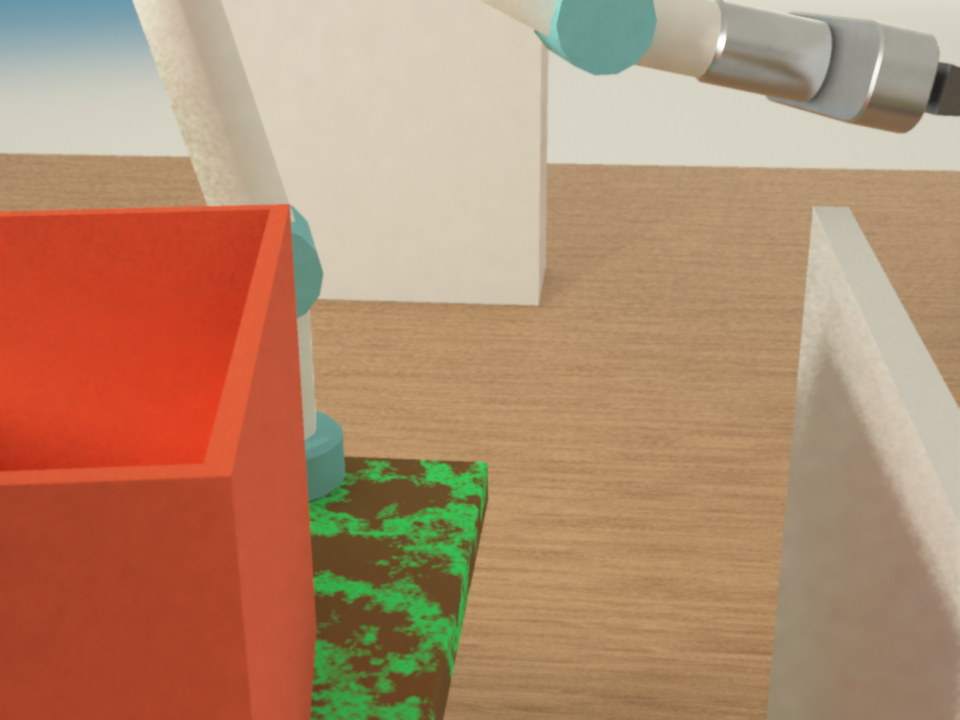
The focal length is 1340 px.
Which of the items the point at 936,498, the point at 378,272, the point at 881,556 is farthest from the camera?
the point at 378,272

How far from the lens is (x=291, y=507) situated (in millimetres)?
540

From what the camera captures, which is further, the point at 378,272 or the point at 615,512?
the point at 378,272

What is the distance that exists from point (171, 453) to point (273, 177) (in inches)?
7.34

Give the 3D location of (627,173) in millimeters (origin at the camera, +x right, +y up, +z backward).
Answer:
(518, 656, -4704)

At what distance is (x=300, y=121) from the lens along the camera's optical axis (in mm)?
3330

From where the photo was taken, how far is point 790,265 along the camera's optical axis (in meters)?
3.748

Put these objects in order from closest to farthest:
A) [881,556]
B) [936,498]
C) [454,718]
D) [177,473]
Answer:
[177,473] < [936,498] < [881,556] < [454,718]

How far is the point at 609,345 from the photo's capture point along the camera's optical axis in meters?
3.199

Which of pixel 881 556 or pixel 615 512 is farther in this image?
pixel 615 512

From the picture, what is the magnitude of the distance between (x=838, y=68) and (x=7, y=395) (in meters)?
0.484

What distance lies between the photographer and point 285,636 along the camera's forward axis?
49.2 centimetres

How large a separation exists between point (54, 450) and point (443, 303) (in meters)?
2.872

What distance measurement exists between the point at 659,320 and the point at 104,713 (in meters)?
3.039

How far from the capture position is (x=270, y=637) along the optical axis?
1.431 ft

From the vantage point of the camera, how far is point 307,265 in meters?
0.738

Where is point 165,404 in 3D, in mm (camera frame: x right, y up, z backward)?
(-143, -20, -610)

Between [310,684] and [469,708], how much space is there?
134.5 centimetres

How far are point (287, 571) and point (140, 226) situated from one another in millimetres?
170

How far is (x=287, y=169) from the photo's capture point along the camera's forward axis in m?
3.381

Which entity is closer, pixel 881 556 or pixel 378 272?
pixel 881 556

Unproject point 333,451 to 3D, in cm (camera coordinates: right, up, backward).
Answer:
(-8.7, -5.4, -79.2)

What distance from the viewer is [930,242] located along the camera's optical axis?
12.915 feet
